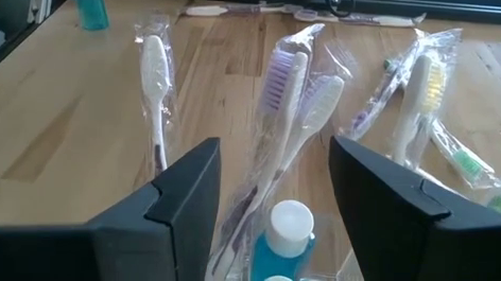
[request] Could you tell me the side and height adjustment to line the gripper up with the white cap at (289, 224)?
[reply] The in-plane displacement between the gripper axis and the white cap at (289, 224) amounts to 10 mm to the right and 68 mm down.
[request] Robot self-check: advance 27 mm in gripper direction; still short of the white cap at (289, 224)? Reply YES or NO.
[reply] YES
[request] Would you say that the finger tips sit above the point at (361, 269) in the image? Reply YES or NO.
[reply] YES.
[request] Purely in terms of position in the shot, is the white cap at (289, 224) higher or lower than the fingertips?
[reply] In the shot, the white cap at (289, 224) appears lower than the fingertips.
